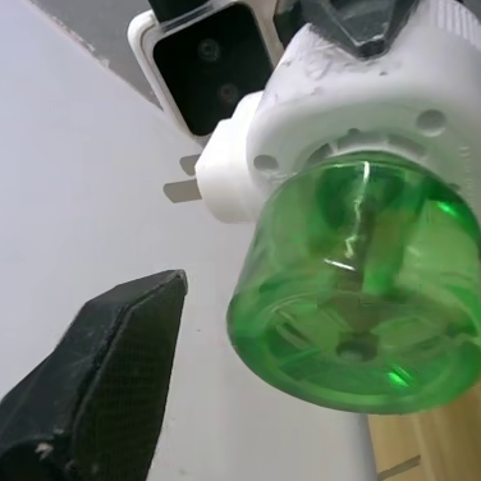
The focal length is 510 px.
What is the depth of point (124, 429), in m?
0.071
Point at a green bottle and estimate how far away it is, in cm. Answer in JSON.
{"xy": [356, 310], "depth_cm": 8.5}
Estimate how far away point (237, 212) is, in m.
0.125
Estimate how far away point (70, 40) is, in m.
0.795
